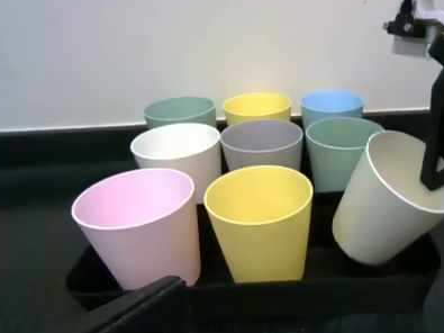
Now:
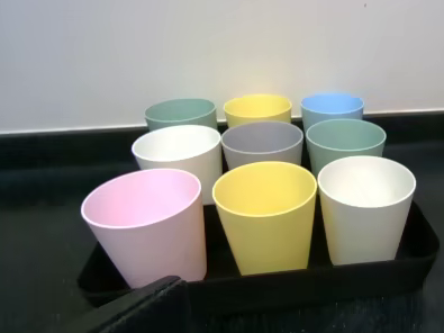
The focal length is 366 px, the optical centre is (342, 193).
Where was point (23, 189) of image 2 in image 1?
[21, 188]
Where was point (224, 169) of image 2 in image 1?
[223, 167]
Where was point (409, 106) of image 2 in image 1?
[409, 104]
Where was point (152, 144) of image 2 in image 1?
[150, 142]
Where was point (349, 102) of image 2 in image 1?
[348, 101]
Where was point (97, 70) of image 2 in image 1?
[95, 68]
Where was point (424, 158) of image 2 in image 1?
hidden
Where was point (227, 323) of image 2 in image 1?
[226, 323]
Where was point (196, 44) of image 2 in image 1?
[195, 42]
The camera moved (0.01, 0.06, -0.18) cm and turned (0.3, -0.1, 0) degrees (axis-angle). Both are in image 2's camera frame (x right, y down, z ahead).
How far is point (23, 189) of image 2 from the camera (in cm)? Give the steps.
Same point in image 1: (21, 188)
Lens distortion: too large to triangulate
Depth by eye ≈ 41.8 cm
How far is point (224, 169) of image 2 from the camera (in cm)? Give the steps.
Same point in image 1: (223, 167)
Lens distortion: small
With the camera's turn undone = (223, 167) rotated by (-0.3, 0.1, 0) degrees = (224, 169)
Shift in x = 224 − 224 = 0 px, too small to triangulate
Depth by eye ≈ 37.1 cm
